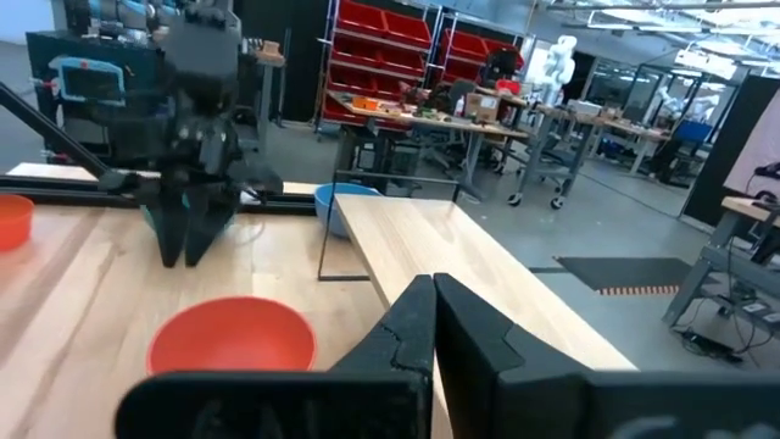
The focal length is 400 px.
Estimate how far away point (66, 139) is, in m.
0.622
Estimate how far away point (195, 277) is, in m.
0.561
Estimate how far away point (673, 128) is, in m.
4.968
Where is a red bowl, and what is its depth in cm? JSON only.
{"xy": [237, 333], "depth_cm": 42.6}
